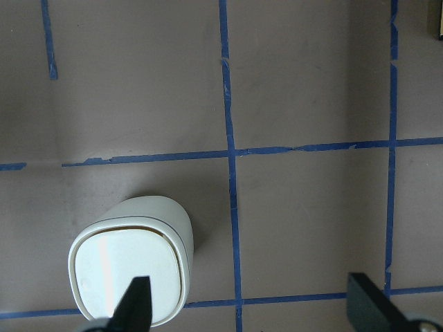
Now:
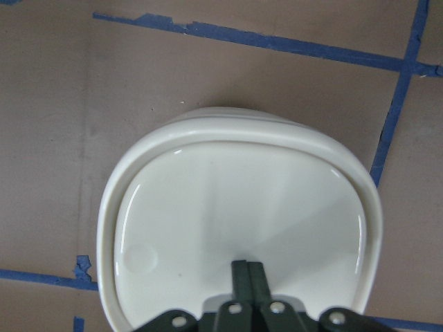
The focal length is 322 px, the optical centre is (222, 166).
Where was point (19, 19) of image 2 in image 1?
[25, 175]
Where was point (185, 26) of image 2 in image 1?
[109, 160]
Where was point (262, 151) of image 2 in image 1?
[123, 231]
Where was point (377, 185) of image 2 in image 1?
[237, 219]
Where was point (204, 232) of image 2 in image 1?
[111, 267]
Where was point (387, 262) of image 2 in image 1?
[260, 262]
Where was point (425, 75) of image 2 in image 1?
[242, 155]
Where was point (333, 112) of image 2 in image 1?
[199, 185]
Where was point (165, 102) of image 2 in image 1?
[107, 199]
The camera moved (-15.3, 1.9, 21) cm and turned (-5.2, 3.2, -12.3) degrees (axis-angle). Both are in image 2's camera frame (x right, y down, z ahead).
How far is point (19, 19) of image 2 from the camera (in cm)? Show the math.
Match in image 1: (25, 175)
Lens distortion: small
Without the rotation = (25, 175) rotated by (5.2, -3.2, 12.3) degrees = (4, 100)
Disparity in y = 100 - 19 = 81 px
Pixels from centre = 100 - 166 = -66 px
Depth = (focal length · move down - pixels from centre · move ahead) / disparity = (322 · 1.9 - (-66) · 21) / 81 = (611.8 - (-1386)) / 81 = 1997.8 / 81 = 24.7 cm
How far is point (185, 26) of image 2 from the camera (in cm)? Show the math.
Match in image 1: (109, 160)
Lens distortion: small
Without the rotation = (109, 160) rotated by (5.2, -3.2, 12.3) degrees = (95, 104)
Disparity in x = 95 - 185 = -90 px
Pixels from centre = 95 - 222 = -127 px
Depth = (focal length · move right - pixels from centre · move ahead) / disparity = (322 · (-15.3) - (-127) · 21) / (-90) = (-4926.6 - (-2667)) / (-90) = -2259.6 / (-90) = 25.1 cm
